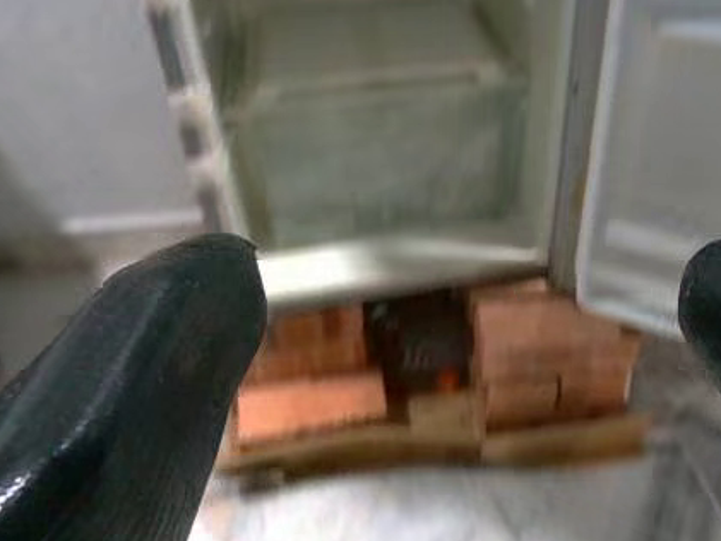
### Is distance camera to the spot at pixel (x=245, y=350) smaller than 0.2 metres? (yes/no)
Yes.

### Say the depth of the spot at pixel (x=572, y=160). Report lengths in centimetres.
Approx. 77.9 centimetres.

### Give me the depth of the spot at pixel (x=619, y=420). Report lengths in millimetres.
Approx. 924 millimetres.

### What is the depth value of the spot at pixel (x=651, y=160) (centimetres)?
Approx. 64.9 centimetres.

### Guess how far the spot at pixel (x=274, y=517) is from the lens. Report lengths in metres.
Approx. 0.930 metres.

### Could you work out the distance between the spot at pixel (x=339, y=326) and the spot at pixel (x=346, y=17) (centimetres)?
Approx. 42.2 centimetres.

